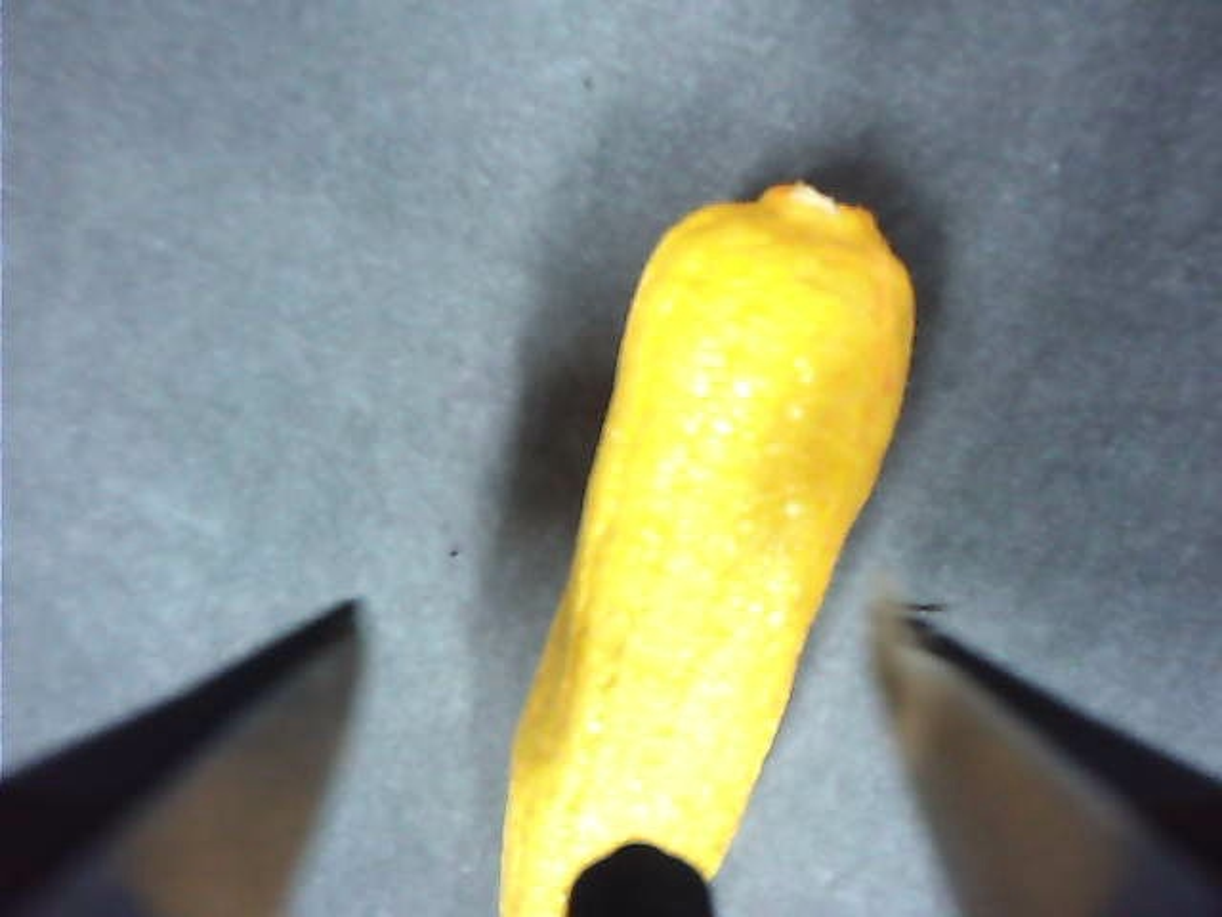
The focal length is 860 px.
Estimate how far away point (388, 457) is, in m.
0.153
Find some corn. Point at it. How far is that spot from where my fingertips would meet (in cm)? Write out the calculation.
Where the fingertips would meet: at (625, 621), depth: about 13.4 cm
Corn: at (711, 554), depth: about 11.6 cm
Forward = object depth - fingertip depth = 11.6 - 13.4 = -1.8 cm
Right of the fingertips: about 1.2 cm
Down from the fingertips: about -1.2 cm
Distance = sqrt(forward^2 + right^2 + down^2) = sqrt((-1.8)^2 + 1.2^2 + (-1.2)^2) = 2.5 cm
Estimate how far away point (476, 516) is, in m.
0.154
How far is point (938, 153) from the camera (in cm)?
13.7
